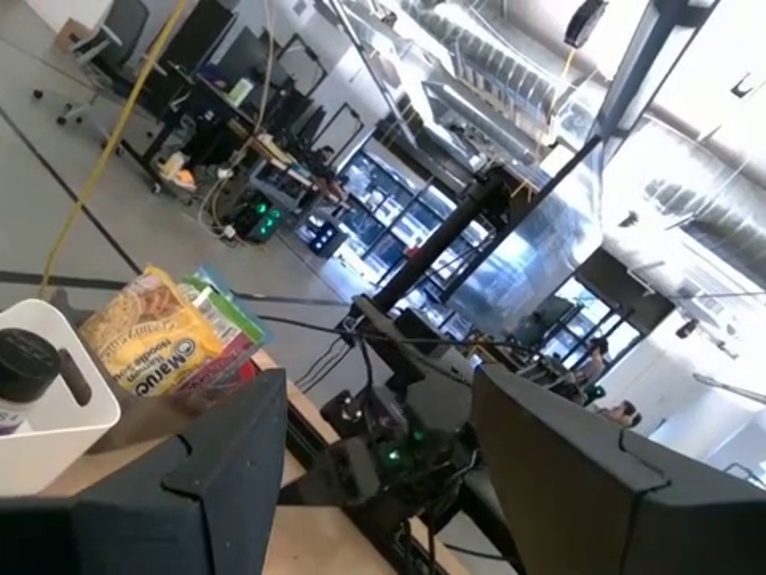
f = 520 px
The Euclidean distance from the gripper fingertips to the white container at [7, 465] is 0.31 m.
Distance from the claw tips to the packet at [152, 341] is estimated at 0.43 m.
